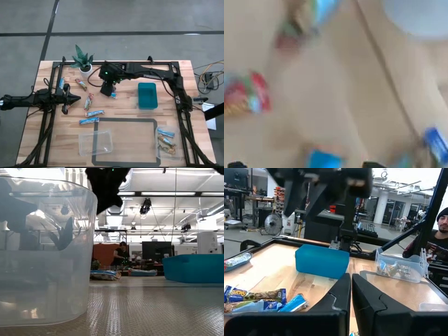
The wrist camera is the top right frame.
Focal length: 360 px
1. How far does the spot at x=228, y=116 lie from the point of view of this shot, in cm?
It's about 31.5 cm away.
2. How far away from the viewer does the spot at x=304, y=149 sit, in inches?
12.6 in from the camera.
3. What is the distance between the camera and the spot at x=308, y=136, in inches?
Somewhere near 12.8 in.
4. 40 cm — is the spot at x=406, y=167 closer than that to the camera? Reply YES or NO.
YES.
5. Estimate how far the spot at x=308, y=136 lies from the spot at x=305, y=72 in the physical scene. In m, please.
Looks like 0.062 m.
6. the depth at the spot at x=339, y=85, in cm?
Somewhere near 34.8 cm.
